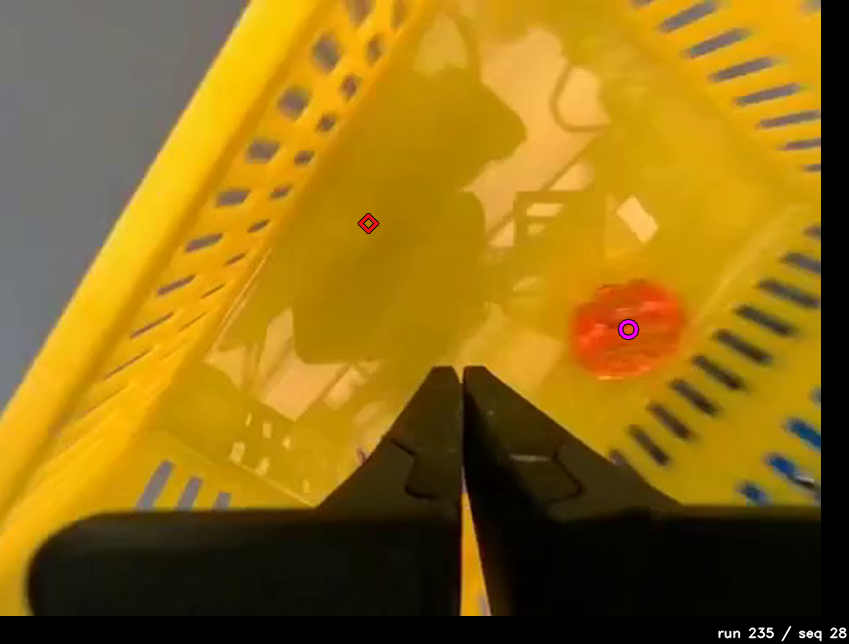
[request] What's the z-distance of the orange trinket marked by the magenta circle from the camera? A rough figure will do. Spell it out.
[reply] Twelve centimetres.
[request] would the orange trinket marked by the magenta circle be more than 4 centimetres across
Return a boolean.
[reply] False
